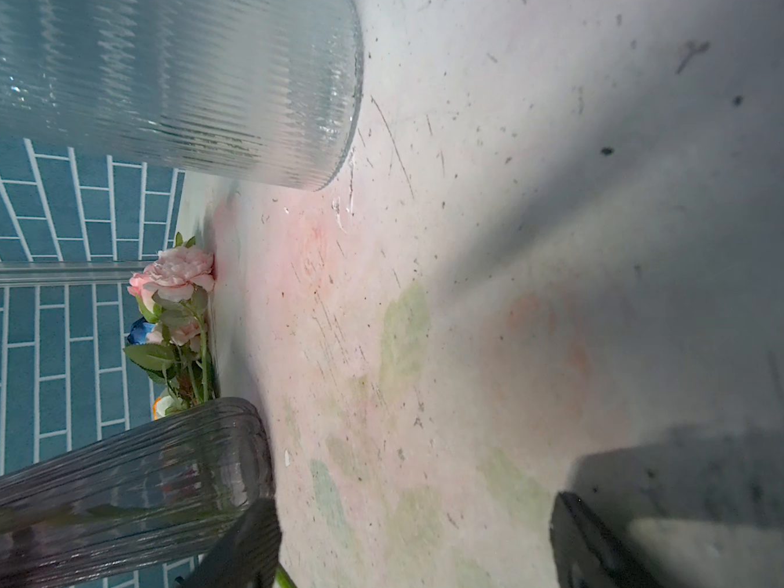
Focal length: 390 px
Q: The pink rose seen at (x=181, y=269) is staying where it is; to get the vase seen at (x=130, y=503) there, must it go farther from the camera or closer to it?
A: Farther.
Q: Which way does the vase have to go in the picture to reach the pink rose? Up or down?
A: Up.
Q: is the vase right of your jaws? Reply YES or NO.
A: NO.
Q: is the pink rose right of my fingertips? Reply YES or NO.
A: NO.
